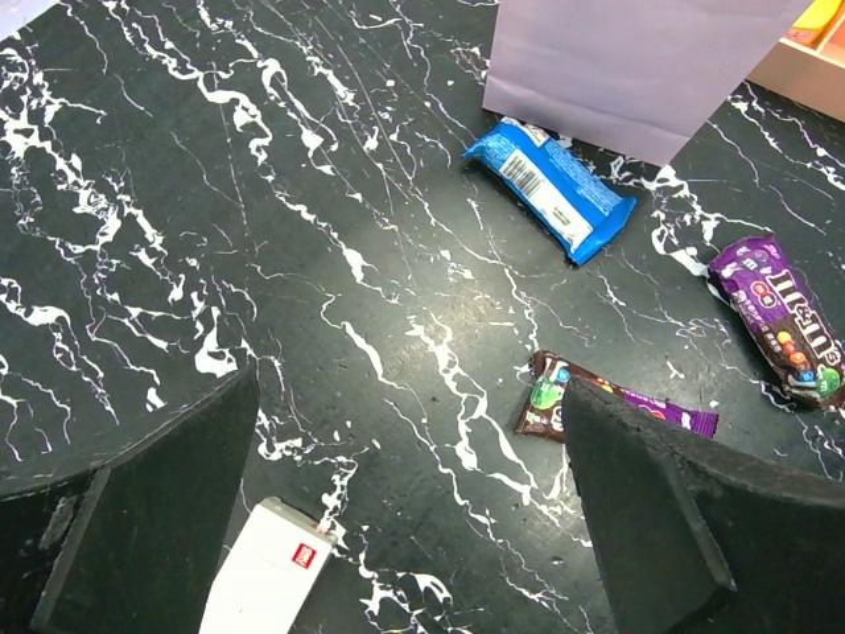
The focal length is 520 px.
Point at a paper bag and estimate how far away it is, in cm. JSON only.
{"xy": [621, 75], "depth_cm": 32.3}
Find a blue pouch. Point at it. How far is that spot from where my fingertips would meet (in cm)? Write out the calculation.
Where the fingertips would meet: pixel (406, 386), depth: about 14.9 cm
Blue pouch: pixel (573, 204), depth: about 37.3 cm
Forward = object depth - fingertip depth = 37.3 - 14.9 = 22.4 cm
Right of the fingertips: about 11.8 cm
Down from the fingertips: about -10.3 cm
Total distance = sqrt(forward^2 + right^2 + down^2) = sqrt(22.4^2 + 11.8^2 + (-10.3)^2) = 27.3 cm
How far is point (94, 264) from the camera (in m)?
0.40
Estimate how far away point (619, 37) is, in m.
0.29
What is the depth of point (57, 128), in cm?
42.1
